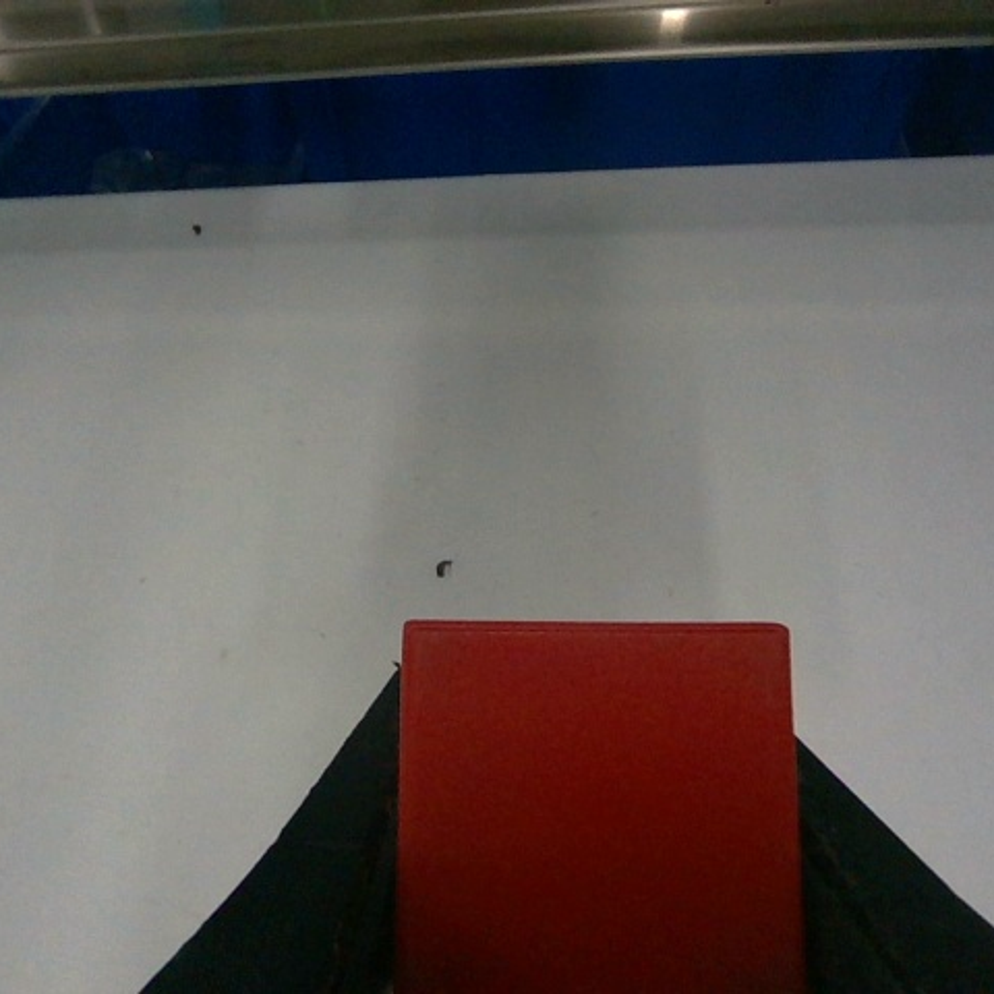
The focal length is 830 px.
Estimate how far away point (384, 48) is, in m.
0.282
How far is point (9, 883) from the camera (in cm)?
24.6
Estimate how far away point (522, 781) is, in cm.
7.1
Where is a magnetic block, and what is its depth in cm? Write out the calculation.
Location: (597, 785)
Opposite edges: (400, 807), (796, 807)
Size in the image = 796 − 400 = 396 px
True size ≈ 3.3 cm
Distance = focal length × true size ÷ size in the image = 830 × 3.3 ÷ 396 = 6.9 cm
